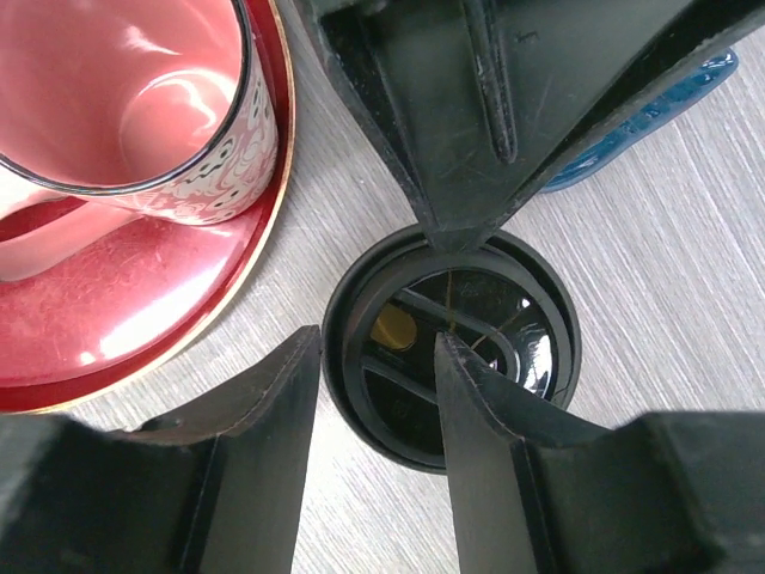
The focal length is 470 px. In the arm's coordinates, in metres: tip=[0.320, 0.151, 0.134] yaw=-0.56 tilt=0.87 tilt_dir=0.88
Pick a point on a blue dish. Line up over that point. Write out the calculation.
Blue dish: at (699, 84)
Spot straight below the gripper: (374, 342)
Gap right in the picture ≈ 0.191 m
Gap up in the picture ≈ 0.130 m
Picture right, in the arm's axes = (cos(yaw), sin(yaw)) = (cos(-0.56), sin(-0.56)) = (0.847, -0.531)
Picture up, in the arm's axes = (-sin(yaw), cos(yaw)) = (0.531, 0.847)
Move = gap right × picture right + gap up × picture up = 0.191 × (0.847, -0.531) + 0.130 × (0.531, 0.847) = (0.231, 0.009) m
Goal = tip + move = (0.320, 0.151) + (0.231, 0.009) = (0.551, 0.160) m
Length of the move = √(0.231² + 0.009²) = 0.231 m
Lined up already (within 0.02 m)? 0.231 ≥ 0.02, so no
